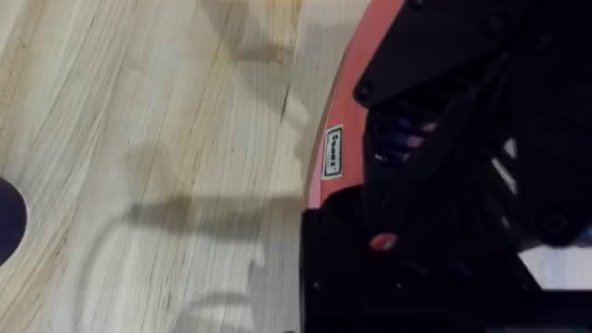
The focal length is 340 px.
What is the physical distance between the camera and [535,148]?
0.334 feet

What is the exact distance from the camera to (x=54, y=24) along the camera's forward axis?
0.918 feet

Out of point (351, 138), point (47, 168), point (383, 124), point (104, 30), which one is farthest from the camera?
point (104, 30)

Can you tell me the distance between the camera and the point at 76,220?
0.25m

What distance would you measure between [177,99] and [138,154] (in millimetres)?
54

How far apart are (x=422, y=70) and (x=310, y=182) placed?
14.5cm

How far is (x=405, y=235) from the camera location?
0.339 ft

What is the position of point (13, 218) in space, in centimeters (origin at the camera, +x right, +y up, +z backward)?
(-19.6, -3.4, -23.6)

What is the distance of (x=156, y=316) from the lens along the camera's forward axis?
0.788 feet

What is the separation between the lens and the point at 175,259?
0.819 ft

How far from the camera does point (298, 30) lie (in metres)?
0.30

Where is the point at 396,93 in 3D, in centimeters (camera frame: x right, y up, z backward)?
(3.7, 2.7, -11.9)

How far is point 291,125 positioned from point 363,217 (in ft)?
0.57

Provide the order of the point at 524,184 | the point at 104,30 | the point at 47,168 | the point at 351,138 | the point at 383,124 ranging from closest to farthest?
the point at 524,184 → the point at 383,124 → the point at 351,138 → the point at 47,168 → the point at 104,30

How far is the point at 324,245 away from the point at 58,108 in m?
0.26

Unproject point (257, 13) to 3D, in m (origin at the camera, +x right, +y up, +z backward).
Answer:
(-0.032, 0.139, -0.299)

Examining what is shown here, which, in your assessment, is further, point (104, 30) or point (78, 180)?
point (104, 30)

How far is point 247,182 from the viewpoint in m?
0.27

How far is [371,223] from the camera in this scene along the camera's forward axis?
0.367 ft

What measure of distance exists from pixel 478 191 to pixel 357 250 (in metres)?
0.04

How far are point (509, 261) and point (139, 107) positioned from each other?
0.27 m

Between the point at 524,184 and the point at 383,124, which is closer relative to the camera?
the point at 524,184

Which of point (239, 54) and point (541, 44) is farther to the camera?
point (239, 54)
